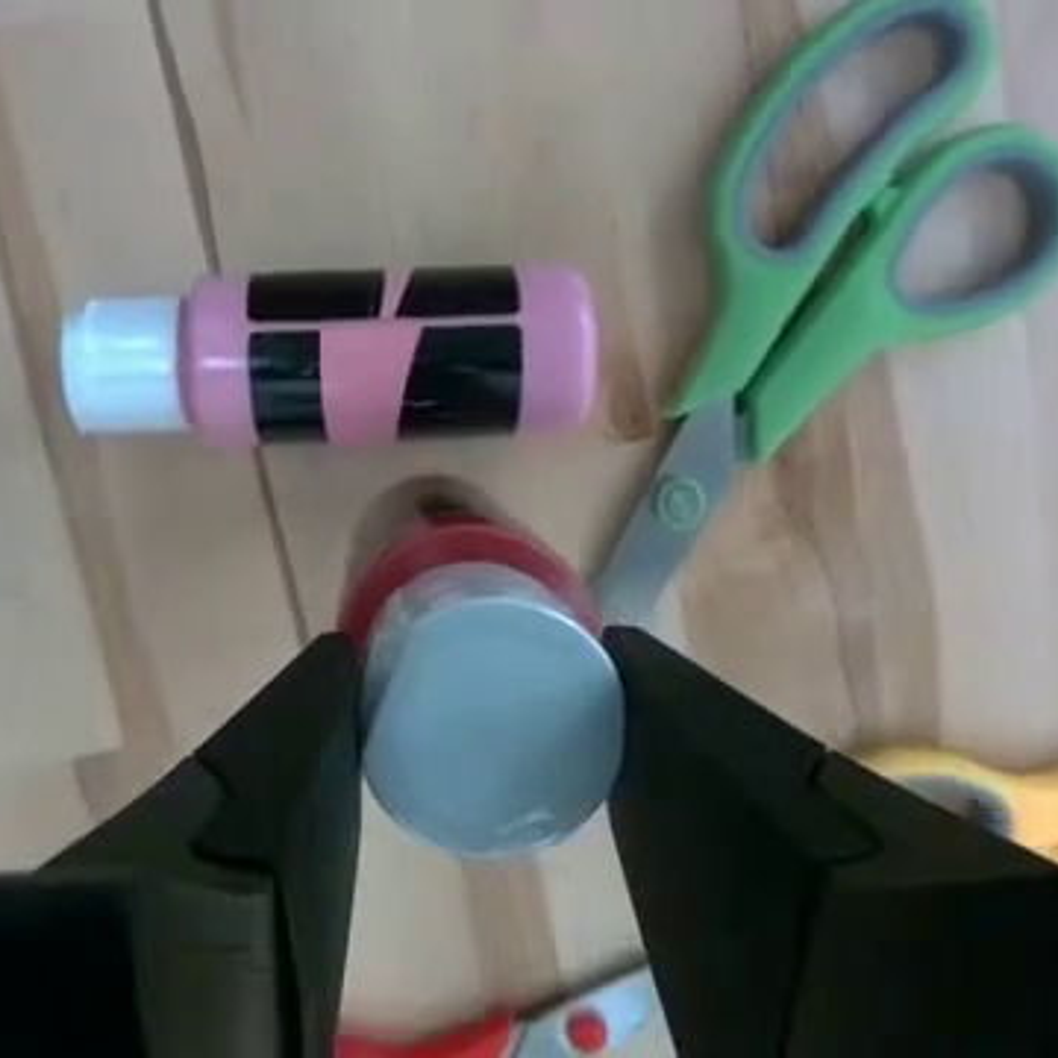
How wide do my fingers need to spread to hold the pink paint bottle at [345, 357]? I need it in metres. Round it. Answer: Approximately 0.03 m.
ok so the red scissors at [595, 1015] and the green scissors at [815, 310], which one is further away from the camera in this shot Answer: The red scissors.
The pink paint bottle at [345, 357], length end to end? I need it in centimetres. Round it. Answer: Approximately 10 cm.
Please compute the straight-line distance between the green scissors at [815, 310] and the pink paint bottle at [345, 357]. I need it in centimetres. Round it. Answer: Approximately 10 cm.
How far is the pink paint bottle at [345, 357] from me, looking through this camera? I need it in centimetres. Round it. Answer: Approximately 18 cm.
